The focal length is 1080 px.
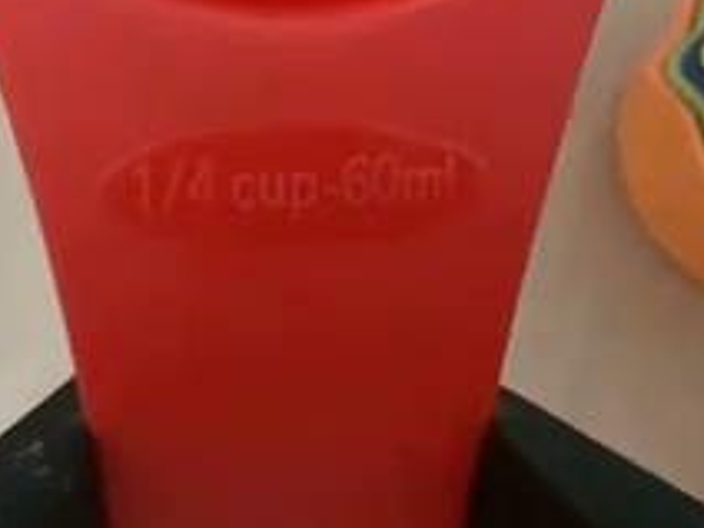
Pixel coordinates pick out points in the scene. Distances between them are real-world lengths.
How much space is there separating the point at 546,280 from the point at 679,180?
39mm

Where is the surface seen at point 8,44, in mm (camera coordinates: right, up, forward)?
(-26, 17, 79)

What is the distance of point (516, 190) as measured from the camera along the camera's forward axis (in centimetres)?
9.2

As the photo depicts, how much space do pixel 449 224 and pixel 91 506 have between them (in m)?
0.037

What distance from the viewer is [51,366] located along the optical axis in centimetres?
24.6

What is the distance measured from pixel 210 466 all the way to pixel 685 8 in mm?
173

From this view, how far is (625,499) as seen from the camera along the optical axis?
0.263ft

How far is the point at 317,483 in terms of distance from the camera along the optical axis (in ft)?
0.319

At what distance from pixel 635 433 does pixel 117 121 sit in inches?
7.89

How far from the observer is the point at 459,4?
3.28 inches

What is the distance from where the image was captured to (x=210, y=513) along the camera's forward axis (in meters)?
0.098

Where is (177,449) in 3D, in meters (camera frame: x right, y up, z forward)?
(-0.016, -0.016, 0.094)

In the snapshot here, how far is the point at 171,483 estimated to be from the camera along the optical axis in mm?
96

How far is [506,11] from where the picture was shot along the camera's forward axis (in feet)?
0.277

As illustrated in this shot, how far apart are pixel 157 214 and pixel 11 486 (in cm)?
2.5

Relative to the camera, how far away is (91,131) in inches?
3.31

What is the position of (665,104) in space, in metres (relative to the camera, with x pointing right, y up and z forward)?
(0.062, 0.032, 0.230)
